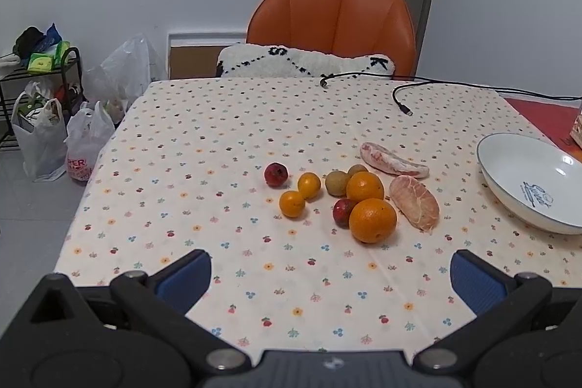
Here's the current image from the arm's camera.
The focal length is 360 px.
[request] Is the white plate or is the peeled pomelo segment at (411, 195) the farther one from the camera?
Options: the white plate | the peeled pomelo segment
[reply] the white plate
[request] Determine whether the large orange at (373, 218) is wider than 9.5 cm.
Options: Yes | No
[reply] No
